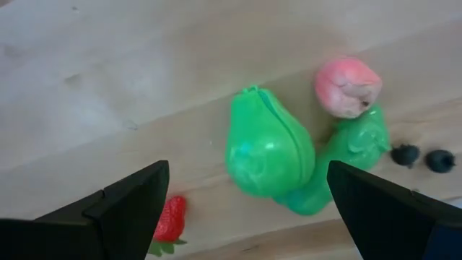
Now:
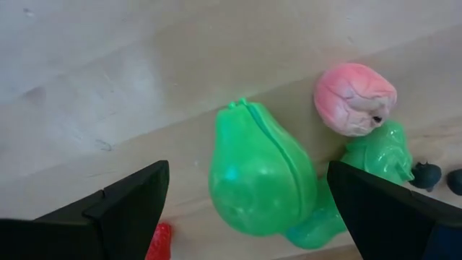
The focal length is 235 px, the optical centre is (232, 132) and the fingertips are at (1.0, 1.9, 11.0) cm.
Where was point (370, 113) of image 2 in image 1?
[359, 99]
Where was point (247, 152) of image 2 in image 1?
[259, 130]
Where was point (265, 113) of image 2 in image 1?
[273, 97]
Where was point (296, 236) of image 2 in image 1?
[295, 204]
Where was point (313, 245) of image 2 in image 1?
[309, 211]
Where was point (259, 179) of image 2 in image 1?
[268, 152]
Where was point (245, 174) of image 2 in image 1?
[257, 147]
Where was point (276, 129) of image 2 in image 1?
[283, 112]
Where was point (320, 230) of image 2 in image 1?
[315, 198]
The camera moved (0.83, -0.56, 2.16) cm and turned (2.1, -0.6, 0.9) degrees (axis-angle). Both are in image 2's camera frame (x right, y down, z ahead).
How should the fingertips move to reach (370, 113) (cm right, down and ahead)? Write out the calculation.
Same point in image 1: (359, 99)
Lens distortion: small
Without the rotation = (359, 99) rotated by (-2.1, 0.6, -0.9) degrees = (361, 106)
Disparity in x = 361 − 370 = -9 px, too small to triangulate
Depth by eye ≈ 9.3 cm
Right of the camera = (x − centre x) × depth / focal length = (370 − 232) × 9.3 / 235 = 5.5 cm
Down from the camera = (y − centre y) × depth / focal length = (113 − 132) × 9.3 / 235 = -0.8 cm
Offset = (right, down, depth) − fingertips = (5.5, -0.8, 9.3) − (1.0, 1.9, 11.0) = (4.5, -2.7, -1.7) cm
Between the fingers? no
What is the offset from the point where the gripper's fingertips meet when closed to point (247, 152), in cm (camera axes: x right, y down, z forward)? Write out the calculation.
Same point in image 1: (259, 130)
Lens distortion: small, but there's too little parallax to triangulate reliably
Depth by eye ≈ 9.7 cm
Right of the camera = (x − centre x) × depth / focal length = (247 − 232) × 9.7 / 235 = 0.6 cm
Down from the camera = (y − centre y) × depth / focal length = (152 − 132) × 9.7 / 235 = 0.8 cm
Offset = (right, down, depth) − fingertips = (0.6, 0.8, 9.7) − (1.0, 1.9, 11.0) = (-0.4, -1.1, -1.3) cm
Between the fingers? maybe
